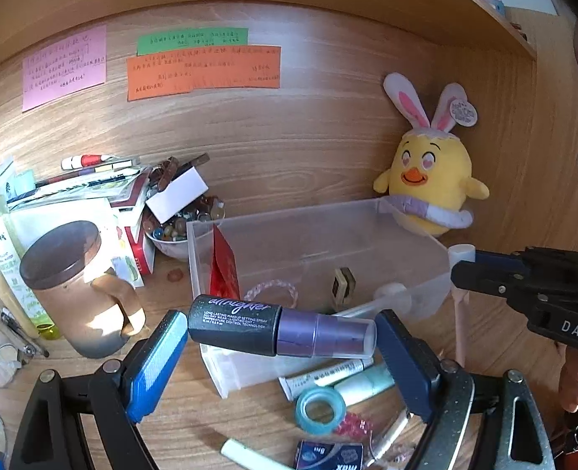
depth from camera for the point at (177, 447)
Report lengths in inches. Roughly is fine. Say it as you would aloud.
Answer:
five inches
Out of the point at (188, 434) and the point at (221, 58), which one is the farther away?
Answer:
the point at (221, 58)
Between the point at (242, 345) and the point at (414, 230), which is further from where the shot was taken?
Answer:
the point at (414, 230)
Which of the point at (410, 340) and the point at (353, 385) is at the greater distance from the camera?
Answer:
the point at (353, 385)
